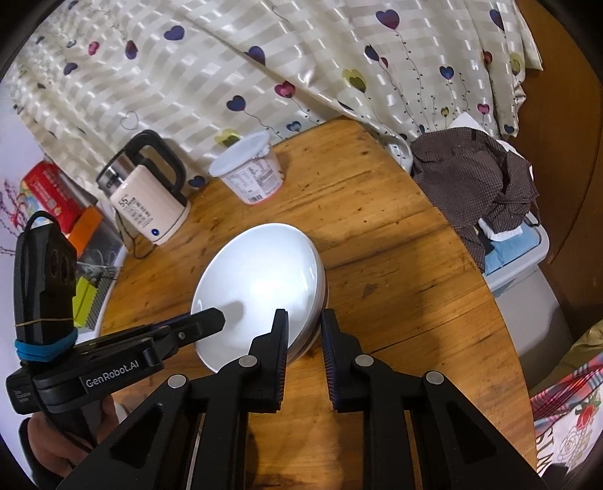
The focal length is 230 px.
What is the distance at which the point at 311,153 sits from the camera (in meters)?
0.419

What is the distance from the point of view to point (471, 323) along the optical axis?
146mm

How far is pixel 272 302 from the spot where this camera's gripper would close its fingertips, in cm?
5.3

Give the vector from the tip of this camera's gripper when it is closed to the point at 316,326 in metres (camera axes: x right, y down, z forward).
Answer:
(0.007, 0.003, -0.004)

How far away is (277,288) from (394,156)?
0.521 meters

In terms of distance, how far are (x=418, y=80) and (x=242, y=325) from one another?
72.3 cm

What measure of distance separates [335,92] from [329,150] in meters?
0.204

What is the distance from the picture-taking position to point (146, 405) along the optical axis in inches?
1.96

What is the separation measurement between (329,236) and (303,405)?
0.607ft

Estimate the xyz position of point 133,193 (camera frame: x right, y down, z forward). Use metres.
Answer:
(-0.362, -0.134, 0.392)

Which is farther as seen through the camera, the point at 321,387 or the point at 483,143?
the point at 483,143

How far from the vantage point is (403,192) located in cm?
26.0

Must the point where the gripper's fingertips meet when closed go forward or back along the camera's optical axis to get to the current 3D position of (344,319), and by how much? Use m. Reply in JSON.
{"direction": "forward", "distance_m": 0.074}

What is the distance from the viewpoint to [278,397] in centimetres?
6.7

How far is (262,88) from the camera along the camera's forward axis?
454 millimetres

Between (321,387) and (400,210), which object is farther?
(400,210)

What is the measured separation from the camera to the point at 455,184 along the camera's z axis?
45.8cm

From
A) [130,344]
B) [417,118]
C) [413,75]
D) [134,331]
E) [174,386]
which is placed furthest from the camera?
[417,118]

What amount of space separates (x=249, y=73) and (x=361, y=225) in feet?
1.555

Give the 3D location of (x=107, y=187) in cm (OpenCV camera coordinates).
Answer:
(-43.6, -15.3, 36.8)

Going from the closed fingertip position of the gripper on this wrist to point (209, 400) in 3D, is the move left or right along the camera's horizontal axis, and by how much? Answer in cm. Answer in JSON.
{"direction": "left", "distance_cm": 2.9}

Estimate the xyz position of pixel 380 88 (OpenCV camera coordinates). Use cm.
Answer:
(19.1, -40.4, 43.0)

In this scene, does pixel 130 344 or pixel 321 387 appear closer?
pixel 130 344

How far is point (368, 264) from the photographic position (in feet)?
0.741

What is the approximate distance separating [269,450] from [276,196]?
13.85 inches

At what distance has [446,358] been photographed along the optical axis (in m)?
0.142

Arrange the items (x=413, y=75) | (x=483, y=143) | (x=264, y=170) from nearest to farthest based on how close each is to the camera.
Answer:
(x=264, y=170) → (x=483, y=143) → (x=413, y=75)
